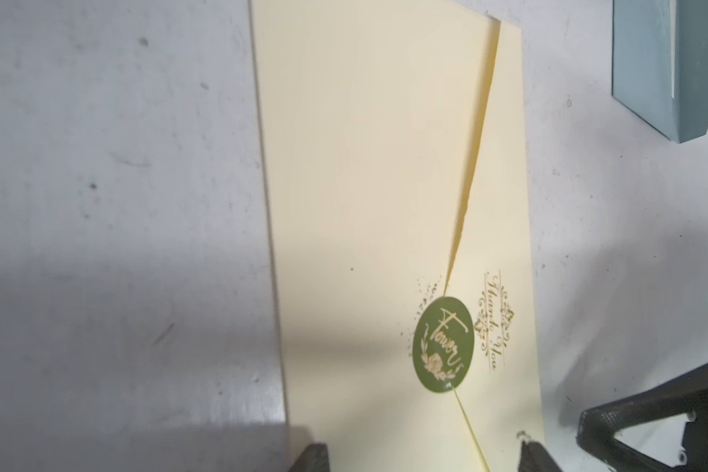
If the gripper moves 6 centimeters straight forward, do its fingertips overshoot the position level with the round green sticker?
yes
Which horizontal direction in the frame should the gripper slide to get away from the round green sticker?
left
relative to the round green sticker, is the envelope down or up in the photo
up
